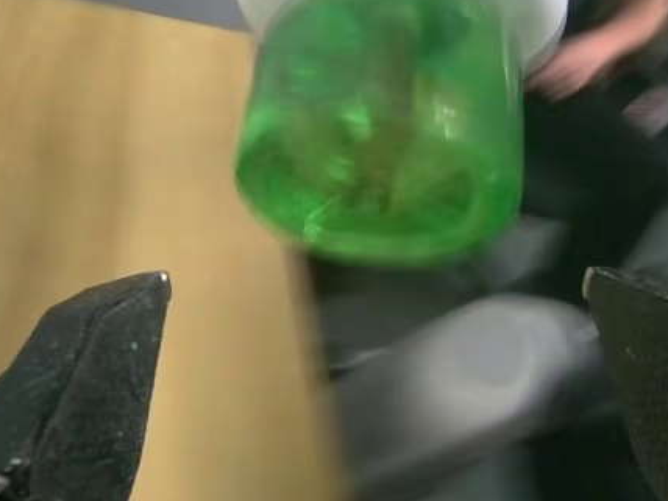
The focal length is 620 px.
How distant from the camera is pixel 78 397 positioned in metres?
0.066

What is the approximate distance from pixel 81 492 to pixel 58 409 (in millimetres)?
11

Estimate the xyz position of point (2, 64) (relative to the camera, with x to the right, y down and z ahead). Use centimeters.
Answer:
(-24.6, -13.7, 44.6)

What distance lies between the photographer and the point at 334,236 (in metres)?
0.111

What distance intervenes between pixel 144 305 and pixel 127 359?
0.035 feet

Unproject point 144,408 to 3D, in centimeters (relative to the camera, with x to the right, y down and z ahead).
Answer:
(-2.7, 2.2, 8.6)

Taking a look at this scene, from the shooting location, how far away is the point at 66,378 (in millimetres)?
65

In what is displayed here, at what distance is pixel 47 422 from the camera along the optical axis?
61mm

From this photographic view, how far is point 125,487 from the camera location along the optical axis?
0.079 meters

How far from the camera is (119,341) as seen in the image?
78 mm

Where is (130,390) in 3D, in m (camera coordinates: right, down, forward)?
(-0.027, 0.019, 0.081)

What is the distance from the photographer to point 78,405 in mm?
66

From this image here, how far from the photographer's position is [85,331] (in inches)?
2.84

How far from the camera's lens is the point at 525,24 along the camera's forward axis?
114 mm
